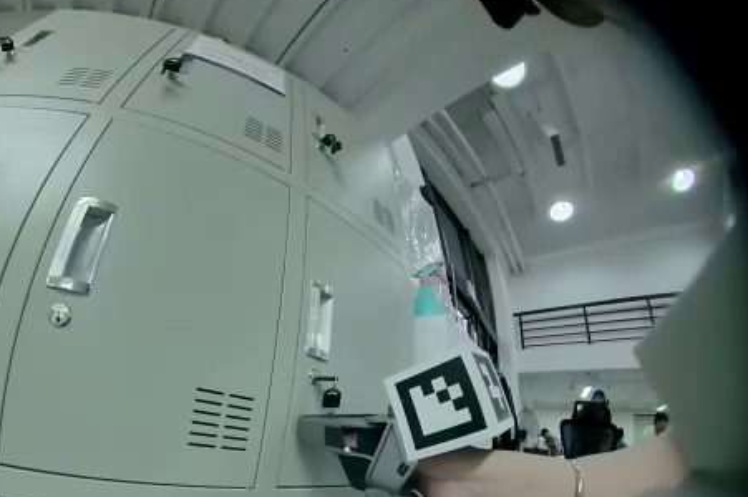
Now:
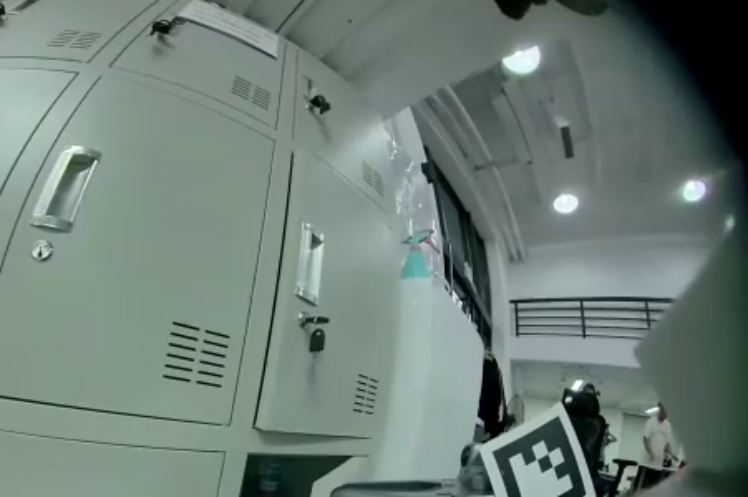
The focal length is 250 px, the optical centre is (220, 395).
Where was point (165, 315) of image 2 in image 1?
[188, 381]
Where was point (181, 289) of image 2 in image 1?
[204, 353]
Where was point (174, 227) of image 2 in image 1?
[196, 287]
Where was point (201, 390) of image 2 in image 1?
[226, 455]
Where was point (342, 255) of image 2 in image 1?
[355, 302]
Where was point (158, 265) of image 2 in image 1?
[180, 329]
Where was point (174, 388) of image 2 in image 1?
[200, 455]
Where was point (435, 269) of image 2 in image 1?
[444, 300]
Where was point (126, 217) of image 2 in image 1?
[146, 278]
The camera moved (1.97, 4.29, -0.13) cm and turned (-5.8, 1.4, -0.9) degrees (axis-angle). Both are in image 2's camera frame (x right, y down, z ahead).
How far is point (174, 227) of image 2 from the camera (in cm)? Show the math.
In image 1: (196, 287)
Lens distortion: too large to triangulate
Depth ≈ 24.0 cm
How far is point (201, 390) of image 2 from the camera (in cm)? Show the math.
In image 1: (226, 455)
Lens distortion: small
Corrected for the turn = (226, 455) rotated by (5.8, -1.4, 0.9) degrees = (219, 429)
Disparity in y = 429 − 390 = 39 px
Pixels from centre = 429 − 395 = 34 px
Depth = (focal length × move down − pixels from centre × move ahead) ÷ disparity = (250 × 4.29 − 34 × (-0.13)) ÷ 39 = (1072.5 − (-4.42)) ÷ 39 = 1076.92 ÷ 39 = 27.6 cm
